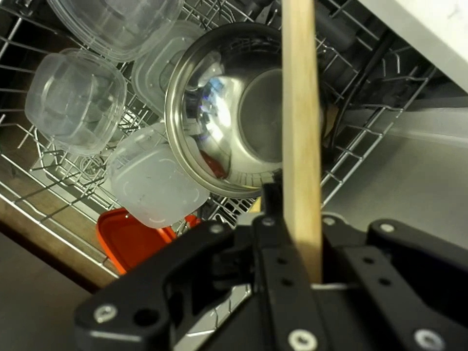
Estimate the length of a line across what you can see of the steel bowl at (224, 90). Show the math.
Actual span ≈ 26.2 cm
Edge pixels: (223, 26), (223, 195)
Span in pixels = 195 − 26 = 169 px
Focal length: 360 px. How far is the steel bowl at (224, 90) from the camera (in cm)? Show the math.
Distance from the camera = focal length × actual span / span in pixels = 360 × 26.2 / 169 = 55.8 cm
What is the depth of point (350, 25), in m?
0.59
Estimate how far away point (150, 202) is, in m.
0.60
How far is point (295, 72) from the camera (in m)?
0.13
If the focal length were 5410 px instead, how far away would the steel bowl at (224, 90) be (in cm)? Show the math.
Distance from the camera = focal length × actual span / span in pixels = 5410 × 26.2 / 169 = 838.7 cm
